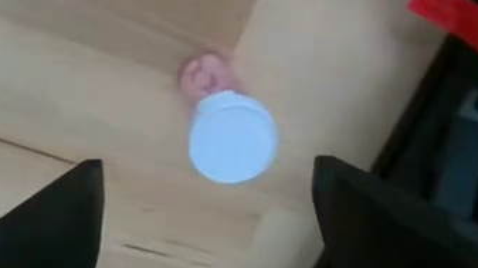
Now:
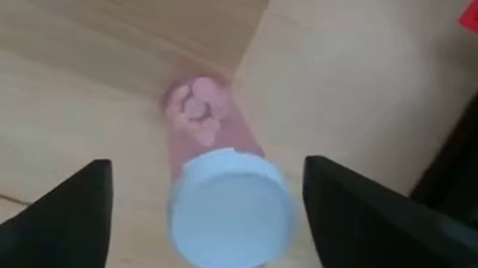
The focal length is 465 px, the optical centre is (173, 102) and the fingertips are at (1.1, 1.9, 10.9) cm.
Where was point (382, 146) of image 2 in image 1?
[358, 112]
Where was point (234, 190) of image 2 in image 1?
[235, 118]
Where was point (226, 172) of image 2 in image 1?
[229, 107]
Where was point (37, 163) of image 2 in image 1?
[80, 128]
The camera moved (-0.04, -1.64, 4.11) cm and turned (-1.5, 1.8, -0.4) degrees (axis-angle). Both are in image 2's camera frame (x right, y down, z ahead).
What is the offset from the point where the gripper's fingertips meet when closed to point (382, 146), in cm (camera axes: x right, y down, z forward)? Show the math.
In image 1: (358, 112)
Lens distortion: small
Without the rotation = (358, 112) rotated by (1.5, -1.8, 0.4) degrees = (341, 101)
Disparity in y = 101 − 146 = -45 px
Pixels from centre = 101 − 102 = -1 px
Depth = (focal length × move down − pixels from centre × move ahead) / disparity = (465 × (-1.64) − (-1) × 4.11) / (-45) = (-762.6 − (-4.11)) / (-45) = -758.49 / (-45) = 16.9 cm
Right of the camera = (x − centre x) × depth / focal length = (382 − 173) × 16.9 / 465 = 7.6 cm
Down from the camera = (y − centre y) × depth / focal length = (146 − 102) × 16.9 / 465 = 1.6 cm
From the fingertips = (right, down, depth) − fingertips = (7.6, 1.6, 16.9) − (1.1, 1.9, 10.9) = (6.5, -0.3, 6.0) cm
Would the fingertips close on that exact spot? no
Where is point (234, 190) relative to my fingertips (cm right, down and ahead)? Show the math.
In image 1: (235, 118)
Lens distortion: small
Without the rotation = (235, 118) rotated by (1.5, -1.8, 0.4) degrees = (220, 106)
Disparity in y = 106 − 190 = -84 px
Pixels from centre = 106 − 102 = 4 px
Depth = (focal length × move down − pixels from centre × move ahead) / disparity = (465 × (-1.64) − 4 × 4.11) / (-84) = (-762.6 − 16.44) / (-84) = -779.04 / (-84) = 9.3 cm
Right of the camera = (x − centre x) × depth / focal length = (234 − 173) × 9.3 / 465 = 1.2 cm
Down from the camera = (y − centre y) × depth / focal length = (190 − 102) × 9.3 / 465 = 1.8 cm
From the fingertips = (right, down, depth) − fingertips = (1.2, 1.8, 9.3) − (1.1, 1.9, 10.9) = (0.1, -0.1, -1.6) cm
Would the fingertips close on that exact spot? yes
